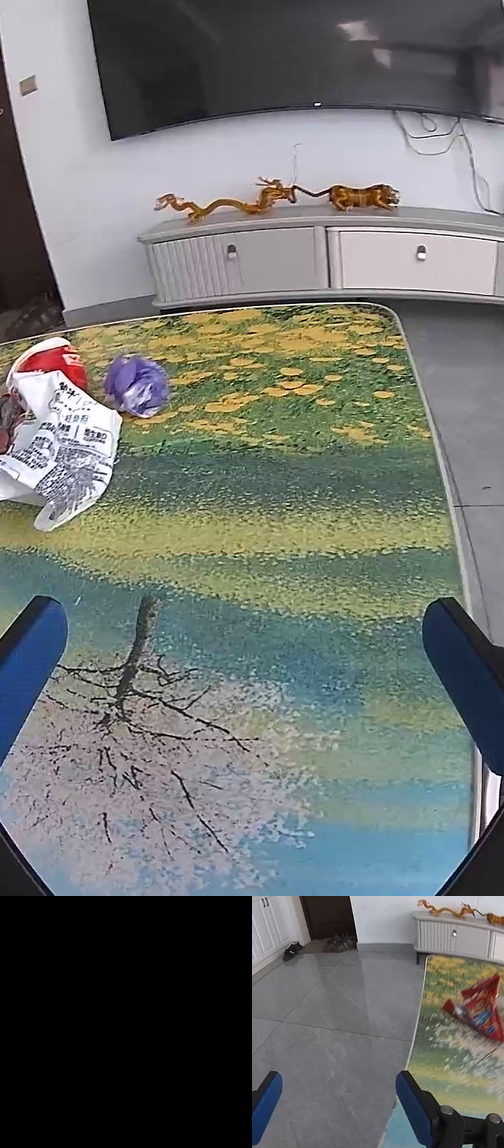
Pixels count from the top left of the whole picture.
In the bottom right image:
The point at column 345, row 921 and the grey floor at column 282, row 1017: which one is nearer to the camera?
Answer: grey floor at column 282, row 1017
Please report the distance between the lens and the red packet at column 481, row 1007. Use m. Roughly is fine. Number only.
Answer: 0.21
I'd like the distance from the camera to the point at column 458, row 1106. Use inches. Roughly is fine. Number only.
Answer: 6
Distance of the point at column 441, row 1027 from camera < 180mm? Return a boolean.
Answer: false
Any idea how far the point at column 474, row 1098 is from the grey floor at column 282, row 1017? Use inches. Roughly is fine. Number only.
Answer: 44
